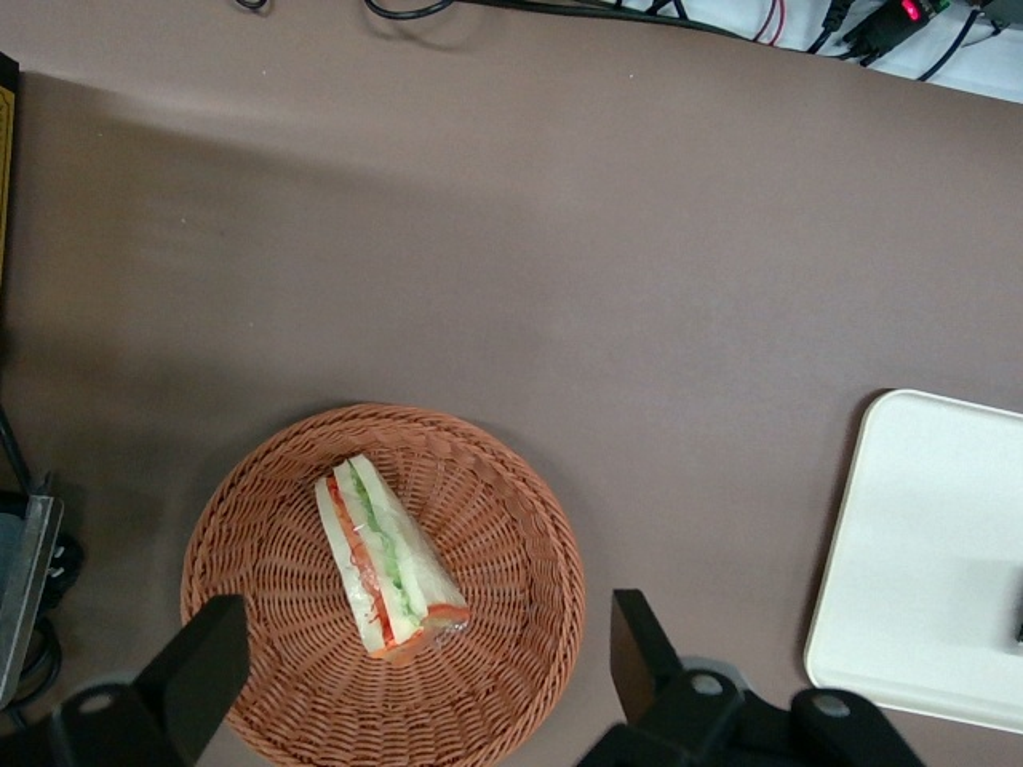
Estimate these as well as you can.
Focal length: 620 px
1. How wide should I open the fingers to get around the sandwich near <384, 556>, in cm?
About 6.2 cm
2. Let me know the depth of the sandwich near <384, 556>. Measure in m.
About 0.404 m
